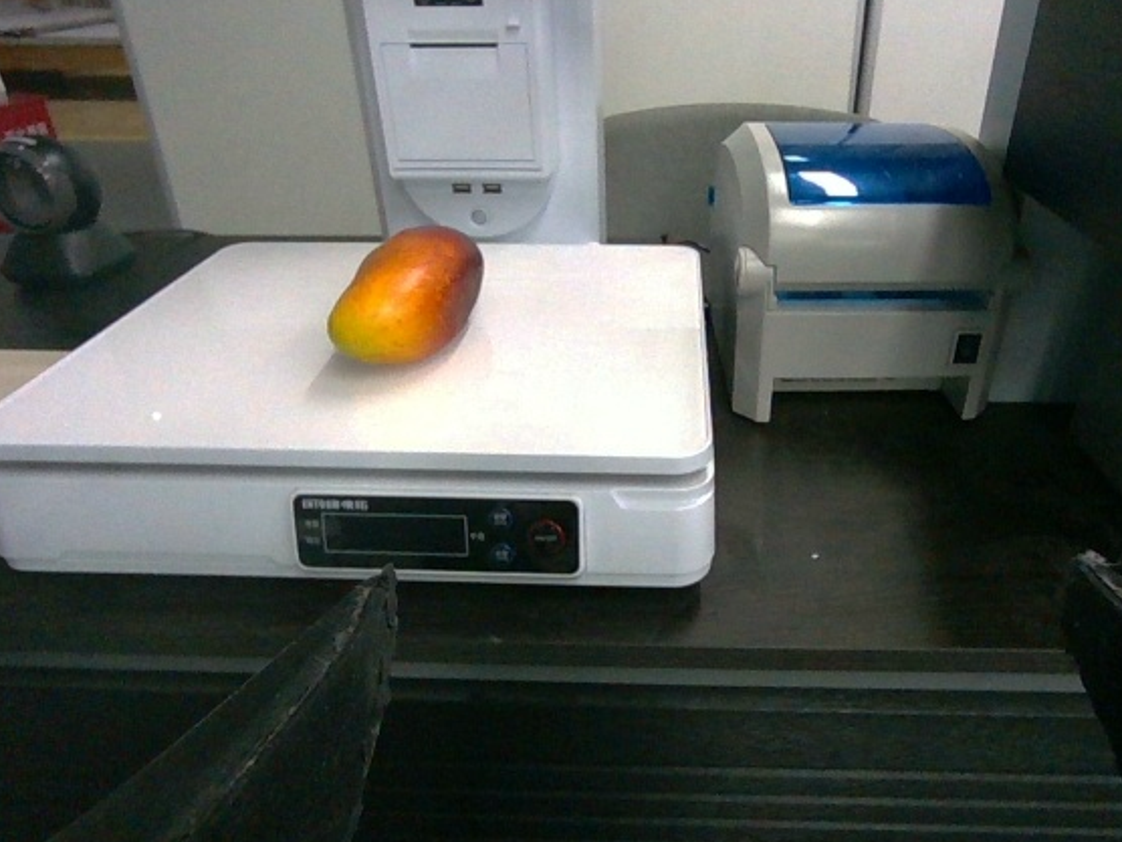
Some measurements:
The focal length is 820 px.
- After rotating this photo by 360 degrees, is the dark checkout to the left or right of the dark red mango?
- right
- Which way should a wrist camera swing, right or left, to re-center its view from the dark red mango to the dark checkout?
- right
